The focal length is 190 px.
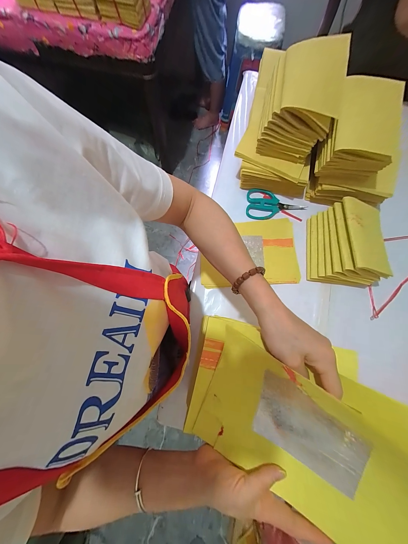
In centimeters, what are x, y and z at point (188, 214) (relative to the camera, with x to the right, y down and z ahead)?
(-2.1, -8.0, 27.0)

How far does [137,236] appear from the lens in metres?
0.195

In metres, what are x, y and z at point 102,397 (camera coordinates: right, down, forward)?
(-0.081, 0.100, 0.155)

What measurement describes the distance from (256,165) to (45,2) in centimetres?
112.0

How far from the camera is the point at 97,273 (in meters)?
0.149

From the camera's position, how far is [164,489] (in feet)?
0.753

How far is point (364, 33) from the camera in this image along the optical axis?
1.732ft

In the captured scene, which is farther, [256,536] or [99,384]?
[256,536]

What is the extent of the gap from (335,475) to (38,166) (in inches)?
14.70

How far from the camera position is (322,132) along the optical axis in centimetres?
38.5

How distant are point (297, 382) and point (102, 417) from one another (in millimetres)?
186

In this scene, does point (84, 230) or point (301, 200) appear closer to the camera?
point (84, 230)

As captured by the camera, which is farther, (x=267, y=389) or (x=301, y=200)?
(x=301, y=200)

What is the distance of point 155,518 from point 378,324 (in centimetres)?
154.8

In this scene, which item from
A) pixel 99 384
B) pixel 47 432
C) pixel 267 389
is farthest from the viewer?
pixel 267 389

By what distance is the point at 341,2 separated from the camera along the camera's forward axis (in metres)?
0.862

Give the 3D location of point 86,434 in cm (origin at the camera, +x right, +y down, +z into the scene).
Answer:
(-8.8, 12.2, 14.6)

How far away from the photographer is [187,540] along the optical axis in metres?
1.067

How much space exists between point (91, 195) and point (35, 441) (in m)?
0.178

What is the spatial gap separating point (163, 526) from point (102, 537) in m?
0.336

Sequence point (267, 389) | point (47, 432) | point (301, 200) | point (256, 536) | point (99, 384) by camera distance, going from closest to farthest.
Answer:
point (47, 432) < point (99, 384) < point (267, 389) < point (301, 200) < point (256, 536)

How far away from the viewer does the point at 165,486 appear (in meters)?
0.231

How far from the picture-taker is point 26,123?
12.4 centimetres
